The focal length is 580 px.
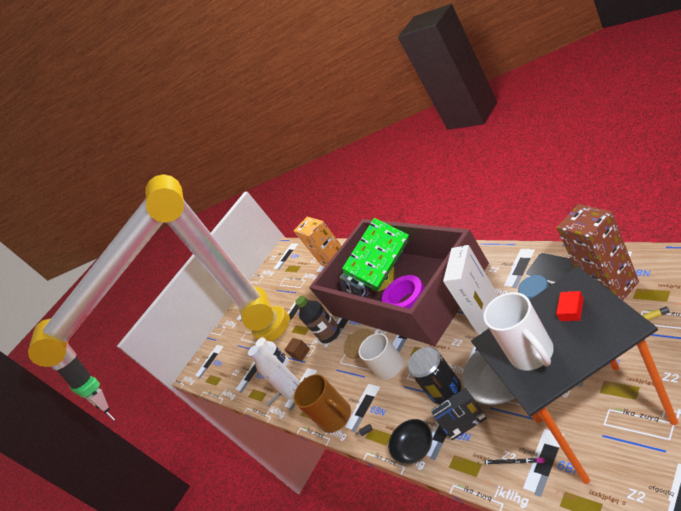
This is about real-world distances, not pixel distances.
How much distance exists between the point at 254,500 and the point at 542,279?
1646 mm

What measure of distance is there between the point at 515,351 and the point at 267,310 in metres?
0.933

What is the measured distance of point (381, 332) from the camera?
140.6cm

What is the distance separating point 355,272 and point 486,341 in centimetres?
57.7

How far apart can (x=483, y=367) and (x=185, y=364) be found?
1.022 m

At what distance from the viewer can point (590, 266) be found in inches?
44.45

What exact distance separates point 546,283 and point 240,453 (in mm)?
1809

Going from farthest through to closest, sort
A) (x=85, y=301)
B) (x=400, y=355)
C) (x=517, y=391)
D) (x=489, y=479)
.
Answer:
(x=85, y=301), (x=400, y=355), (x=489, y=479), (x=517, y=391)

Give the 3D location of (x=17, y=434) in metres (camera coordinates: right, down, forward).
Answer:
(-1.146, 0.636, 2.074)

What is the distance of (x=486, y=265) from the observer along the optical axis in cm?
143.6

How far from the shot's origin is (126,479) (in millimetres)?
2359

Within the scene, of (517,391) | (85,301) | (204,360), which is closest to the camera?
(517,391)

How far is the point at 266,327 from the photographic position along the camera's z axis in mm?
1697

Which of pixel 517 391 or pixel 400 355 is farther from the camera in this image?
pixel 400 355

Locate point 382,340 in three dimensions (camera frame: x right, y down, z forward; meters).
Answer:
(0.099, 0.199, 1.373)

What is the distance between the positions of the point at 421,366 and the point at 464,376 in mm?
110

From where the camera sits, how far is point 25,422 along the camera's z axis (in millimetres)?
2093

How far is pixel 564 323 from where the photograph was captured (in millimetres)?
889

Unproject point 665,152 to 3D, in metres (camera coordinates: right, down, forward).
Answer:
(1.350, -0.430, 2.430)

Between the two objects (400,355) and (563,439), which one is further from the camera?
(400,355)

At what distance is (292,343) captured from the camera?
5.164 feet

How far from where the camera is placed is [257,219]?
2039mm
